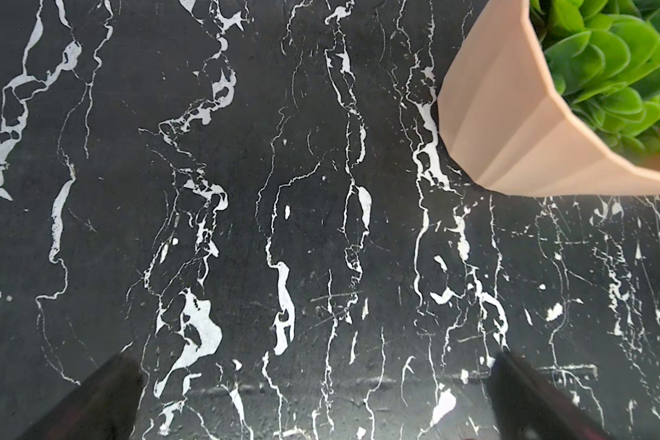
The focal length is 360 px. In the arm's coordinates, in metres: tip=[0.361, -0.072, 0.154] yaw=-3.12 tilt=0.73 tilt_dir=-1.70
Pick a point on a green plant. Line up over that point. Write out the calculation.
Green plant: pixel (613, 10)
Where the gripper would land: (289, 310)
Gap right in the image ≈ 0.125 m
Gap up in the image ≈ 0.120 m
Image right, in the arm's axes = (cos(yaw), sin(yaw)) = (cos(-3.12), sin(-3.12)) = (-1.000, -0.022)
Image up, in the arm's axes = (-sin(yaw), cos(yaw)) = (0.022, -1.000)
Move = gap right × image right + gap up × image up = 0.125 × (-1.000, -0.022) + 0.120 × (0.022, -1.000) = (-0.122, -0.123) m
Goal = tip + move = (0.361, -0.072) + (-0.122, -0.123) = (0.239, -0.195) m
Distance to move = √((-0.122)² + (-0.123)²) = 0.173 m
Lined up already (within 0.02 m)? 0.173 ≥ 0.02, so no
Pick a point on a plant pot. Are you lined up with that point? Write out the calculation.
Plant pot: pixel (515, 137)
Where the gripper would land: (289, 310)
Gap right in the image ≈ 0.103 m
Gap up in the image ≈ 0.081 m
Image right, in the arm's axes = (cos(yaw), sin(yaw)) = (cos(-3.12), sin(-3.12)) = (-1.000, -0.022)
Image up, in the arm's axes = (-sin(yaw), cos(yaw)) = (0.022, -1.000)
Move = gap right × image right + gap up × image up = 0.103 × (-1.000, -0.022) + 0.081 × (0.022, -1.000) = (-0.101, -0.083) m
Goal = tip + move = (0.361, -0.072) + (-0.101, -0.083) = (0.260, -0.155) m
Distance to move = √((-0.101)² + (-0.083)²) = 0.131 m
Lined up (within 0.02 m)? 0.131 ≥ 0.02, so no
